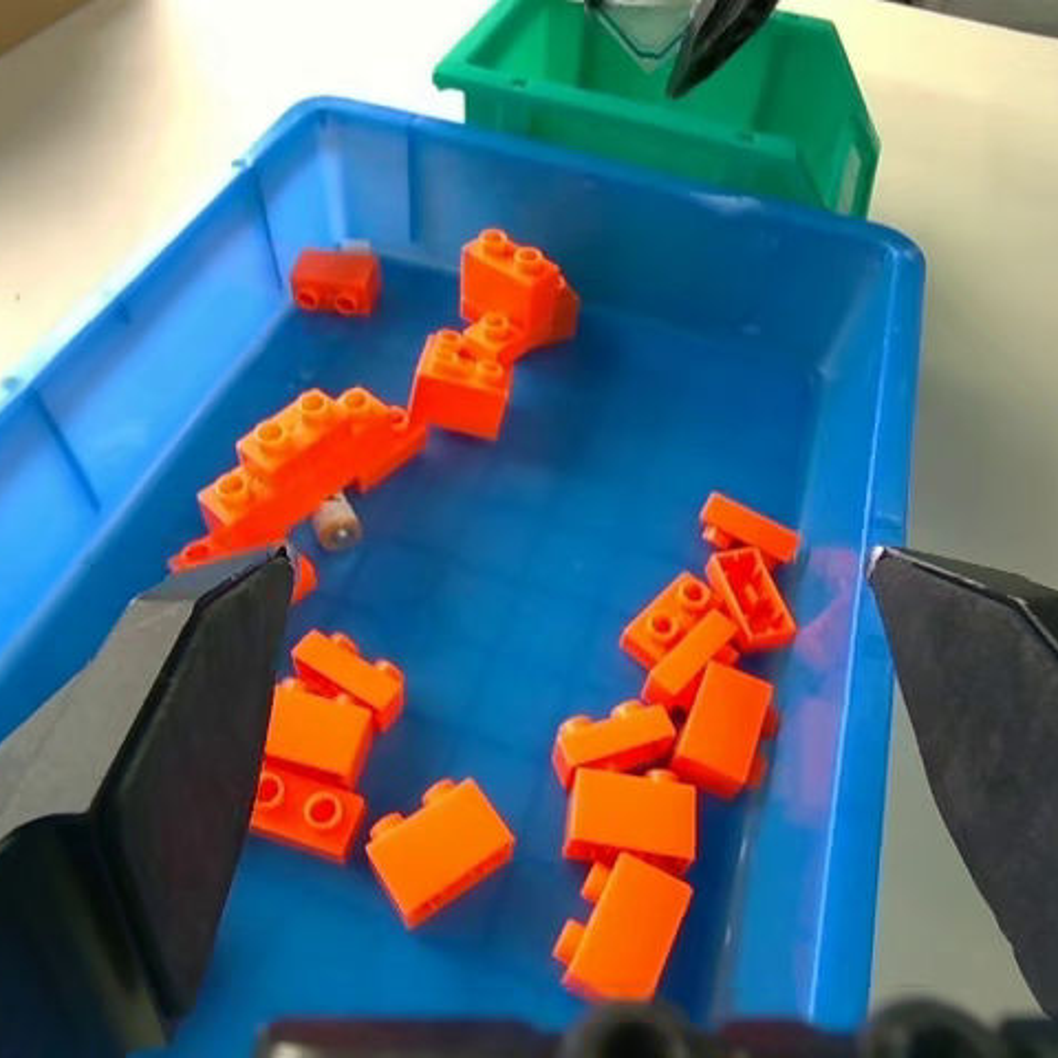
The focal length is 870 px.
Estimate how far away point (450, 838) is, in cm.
19.6
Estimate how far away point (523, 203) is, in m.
0.32
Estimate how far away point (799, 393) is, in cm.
31.3
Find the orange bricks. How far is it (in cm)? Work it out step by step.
Location: (635, 816)
Edges: (569, 814), (697, 827)
Span in the image = √((697 - 569)² + (827 - 814)²) = 129 px
True span ≈ 3.0 cm
Depth = focal length × true span / span in the image = 870 × 3.0 / 129 = 20.2 cm
